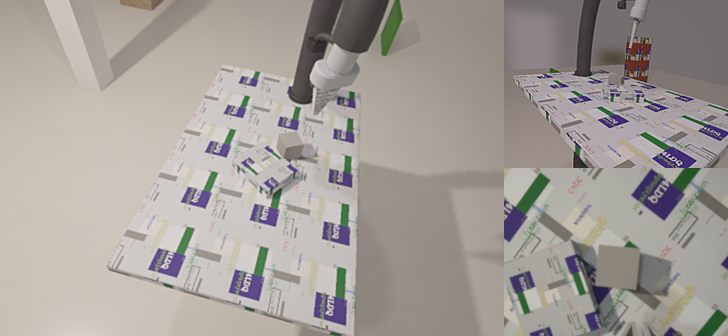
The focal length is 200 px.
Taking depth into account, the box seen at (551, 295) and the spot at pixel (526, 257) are 65mm apart.
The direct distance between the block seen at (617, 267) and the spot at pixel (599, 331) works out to 120mm.
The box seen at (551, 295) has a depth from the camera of 277mm.
